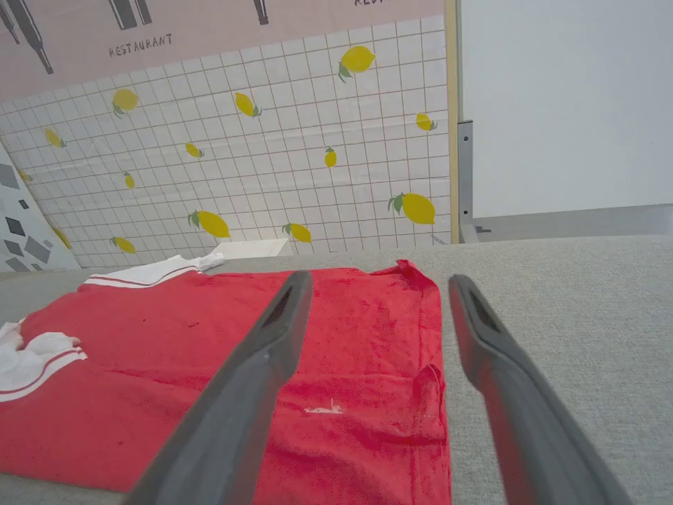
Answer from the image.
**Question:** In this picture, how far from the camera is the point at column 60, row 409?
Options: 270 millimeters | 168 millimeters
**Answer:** 270 millimeters

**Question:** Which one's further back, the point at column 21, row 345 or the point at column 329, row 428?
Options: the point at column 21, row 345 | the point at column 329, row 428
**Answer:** the point at column 21, row 345

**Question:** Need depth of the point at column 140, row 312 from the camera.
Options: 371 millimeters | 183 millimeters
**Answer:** 371 millimeters

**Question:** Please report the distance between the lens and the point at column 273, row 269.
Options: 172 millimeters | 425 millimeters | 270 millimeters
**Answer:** 425 millimeters

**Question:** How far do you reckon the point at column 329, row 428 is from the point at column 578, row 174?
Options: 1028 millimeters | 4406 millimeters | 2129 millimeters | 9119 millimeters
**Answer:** 1028 millimeters

